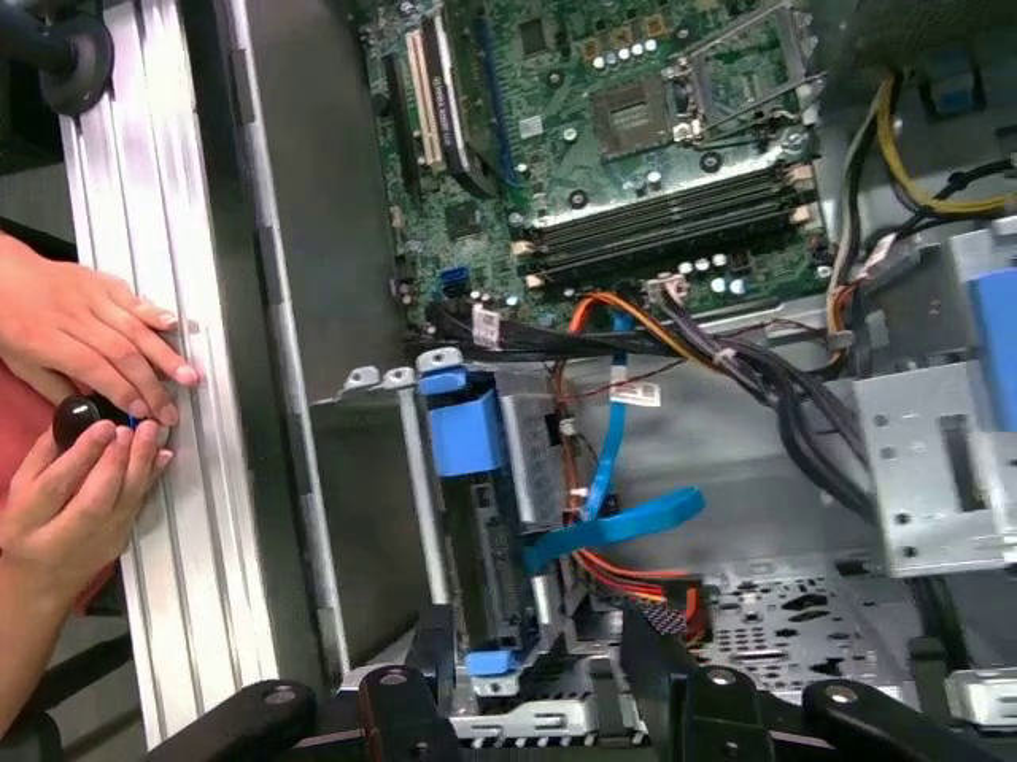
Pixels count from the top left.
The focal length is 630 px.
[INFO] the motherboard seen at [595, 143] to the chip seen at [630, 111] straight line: 26 millimetres
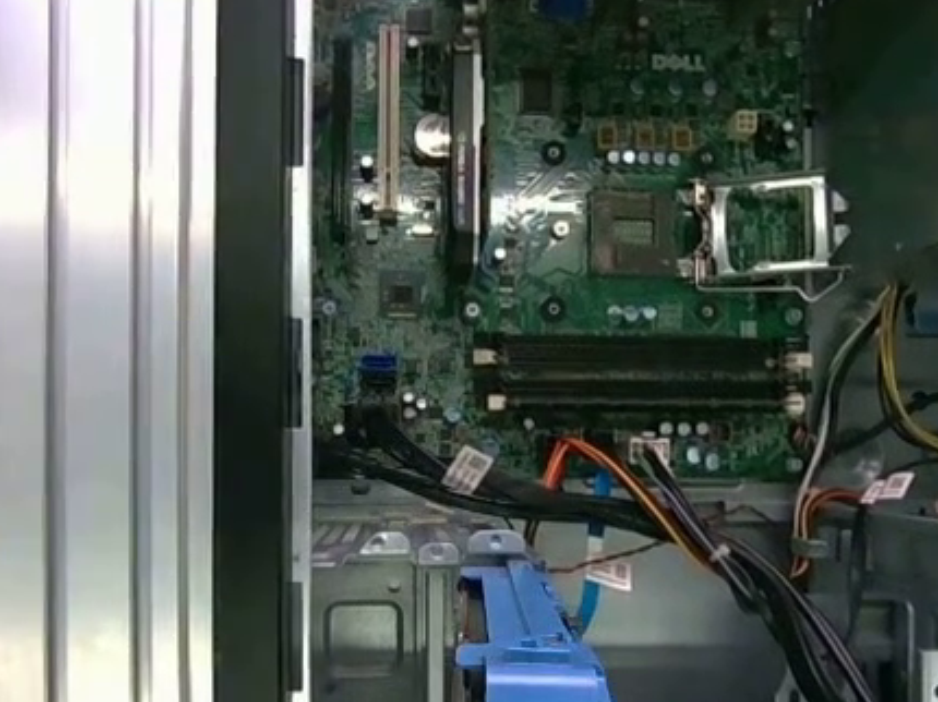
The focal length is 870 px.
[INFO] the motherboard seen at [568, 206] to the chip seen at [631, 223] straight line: 32 millimetres
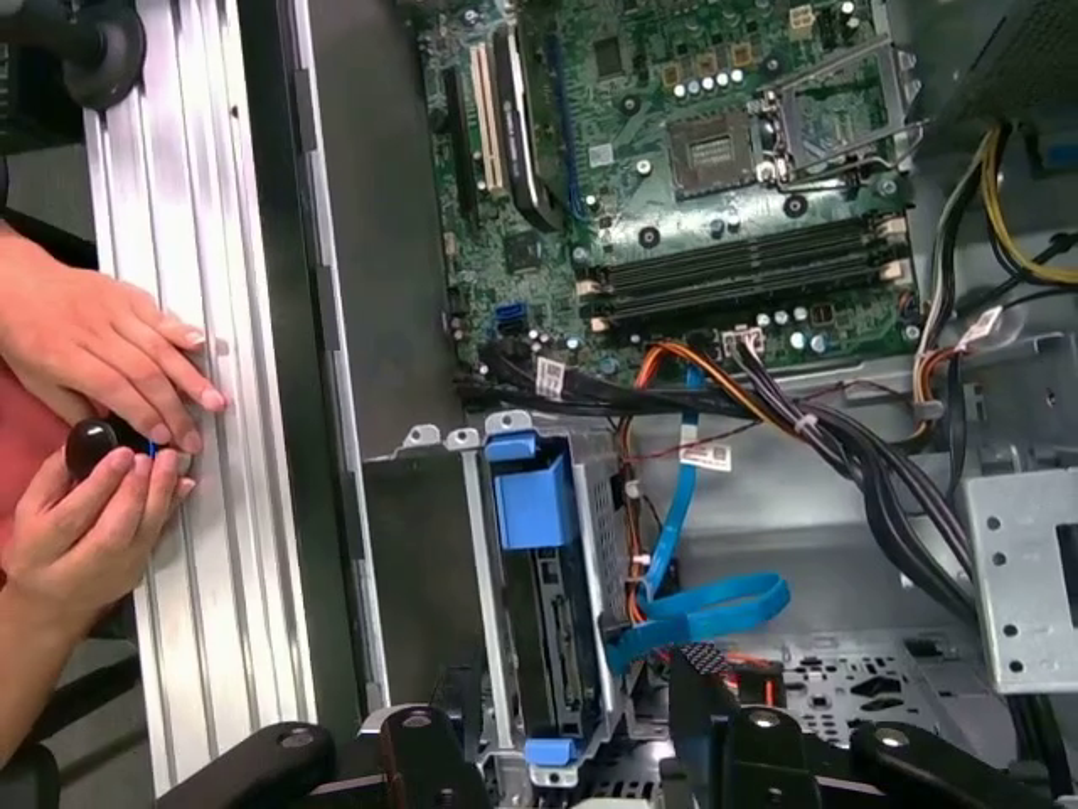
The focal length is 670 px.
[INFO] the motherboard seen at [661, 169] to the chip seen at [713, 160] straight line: 28 millimetres
